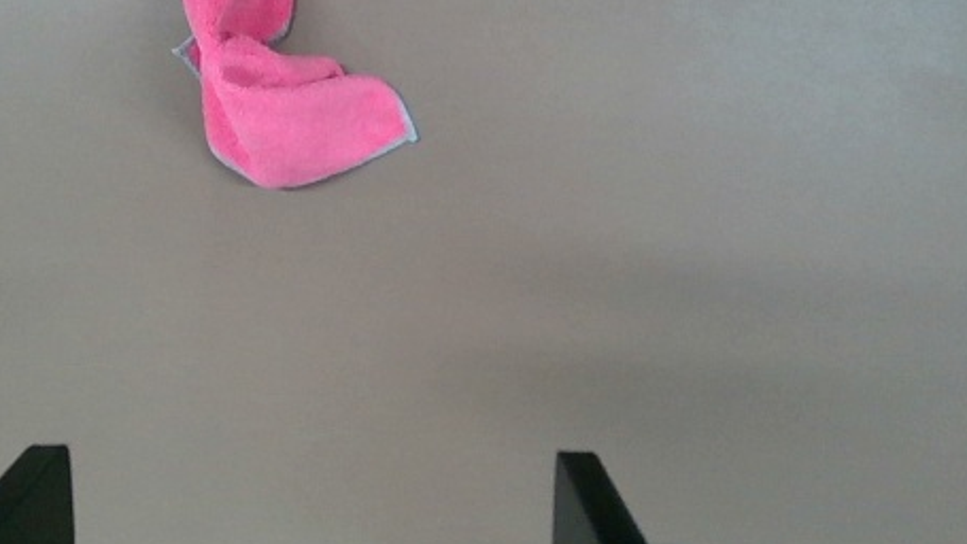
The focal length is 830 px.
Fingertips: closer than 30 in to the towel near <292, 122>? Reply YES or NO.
YES
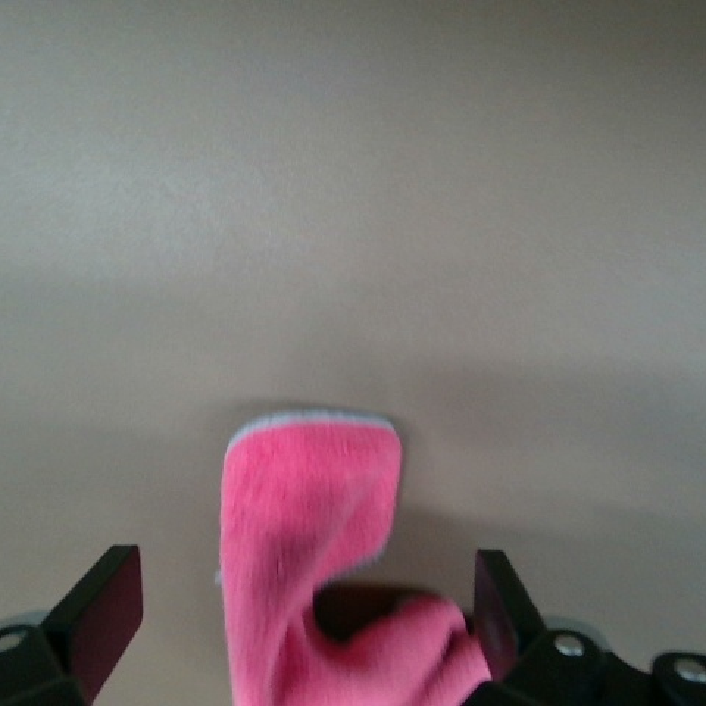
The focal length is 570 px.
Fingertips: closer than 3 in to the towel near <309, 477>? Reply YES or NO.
YES
